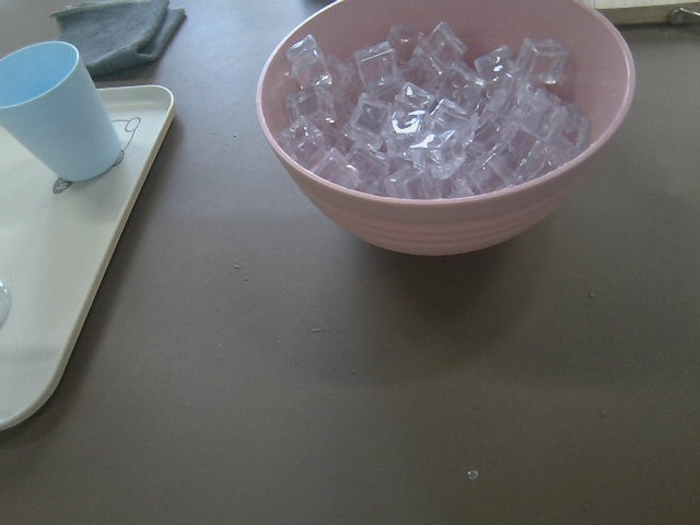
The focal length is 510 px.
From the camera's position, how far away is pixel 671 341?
0.270 metres

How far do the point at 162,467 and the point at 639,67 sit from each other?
436 millimetres

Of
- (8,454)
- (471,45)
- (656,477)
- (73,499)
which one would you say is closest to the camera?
(656,477)

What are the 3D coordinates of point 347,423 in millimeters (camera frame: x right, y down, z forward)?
(-2, 85, 272)

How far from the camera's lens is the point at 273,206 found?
14.65 inches

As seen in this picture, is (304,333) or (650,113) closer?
(304,333)

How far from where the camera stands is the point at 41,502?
0.273 meters

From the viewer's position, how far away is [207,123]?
44.0 centimetres

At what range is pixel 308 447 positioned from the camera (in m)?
0.268

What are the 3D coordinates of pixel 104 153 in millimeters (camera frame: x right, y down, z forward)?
(-198, -90, 410)

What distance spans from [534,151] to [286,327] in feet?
0.580

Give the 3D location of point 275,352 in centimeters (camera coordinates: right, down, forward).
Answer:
(-4.5, 5.2, 30.3)

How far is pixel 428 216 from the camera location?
0.756 feet

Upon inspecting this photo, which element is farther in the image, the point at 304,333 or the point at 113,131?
the point at 113,131

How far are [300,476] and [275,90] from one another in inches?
8.62

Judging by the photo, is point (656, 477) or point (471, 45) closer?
point (656, 477)

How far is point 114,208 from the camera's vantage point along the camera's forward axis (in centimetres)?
39.4

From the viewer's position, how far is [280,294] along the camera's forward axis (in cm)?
32.7

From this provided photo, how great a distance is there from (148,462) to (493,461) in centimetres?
18.3

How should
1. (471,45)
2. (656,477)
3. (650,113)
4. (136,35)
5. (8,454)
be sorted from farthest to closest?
1. (136,35)
2. (650,113)
3. (471,45)
4. (8,454)
5. (656,477)

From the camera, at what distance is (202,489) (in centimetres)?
26.4

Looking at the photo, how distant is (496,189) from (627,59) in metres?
0.091

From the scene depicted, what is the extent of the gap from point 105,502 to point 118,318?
0.115 meters
